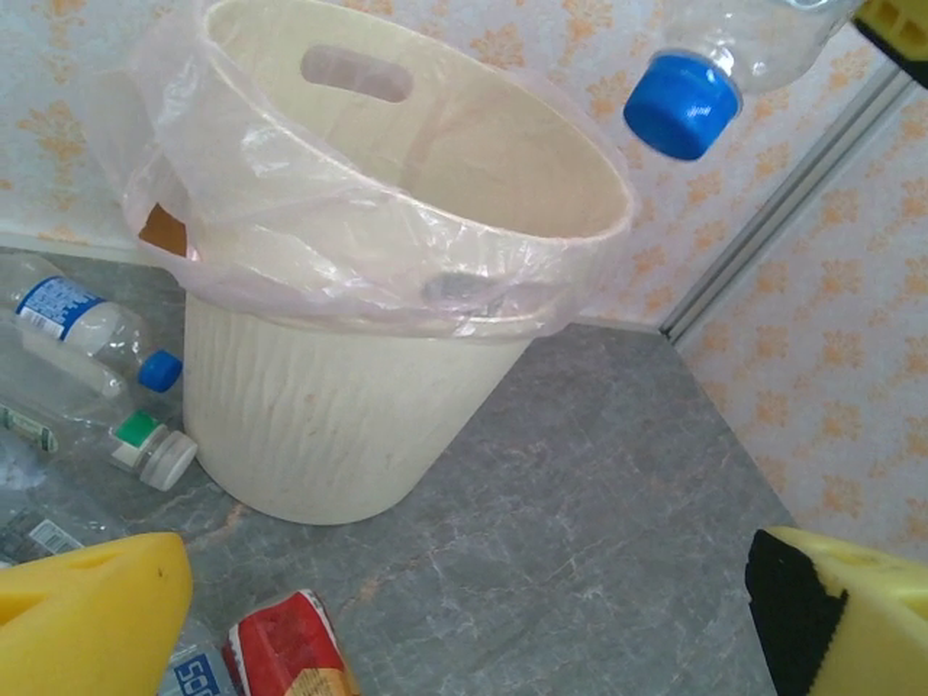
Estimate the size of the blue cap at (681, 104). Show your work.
True size ≈ 2.8 cm
Edges: (642, 79), (721, 130)
Size in pixels = √((721 − 642)² + (130 − 79)²) = 94 px
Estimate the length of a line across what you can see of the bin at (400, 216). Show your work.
True size ≈ 30.8 cm
Edges: (184, 363), (470, 59)
Size in pixels = √((470 − 184)² + (363 − 59)²) = 417 px
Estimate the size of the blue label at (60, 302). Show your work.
True size ≈ 4.2 cm
Edges: (37, 326), (78, 285)
Size in pixels = √((78 − 37)² + (326 − 285)²) = 58 px
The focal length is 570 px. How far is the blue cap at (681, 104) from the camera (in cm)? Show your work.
Distance = focal length × true size ÷ size in pixels = 570 × 2.8 ÷ 94 = 17.0 cm
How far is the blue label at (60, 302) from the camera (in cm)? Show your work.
Distance = focal length × true size ÷ size in pixels = 570 × 4.2 ÷ 58 = 41.3 cm
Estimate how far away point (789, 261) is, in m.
0.80
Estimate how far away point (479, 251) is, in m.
0.25
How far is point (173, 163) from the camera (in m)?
0.24
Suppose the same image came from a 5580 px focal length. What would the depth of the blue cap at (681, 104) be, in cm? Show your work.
Distance = focal length × true size ÷ size in pixels = 5580 × 2.8 ÷ 94 = 166.2 cm
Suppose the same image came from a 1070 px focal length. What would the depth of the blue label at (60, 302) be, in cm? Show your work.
Distance = focal length × true size ÷ size in pixels = 1070 × 4.2 ÷ 58 = 77.5 cm
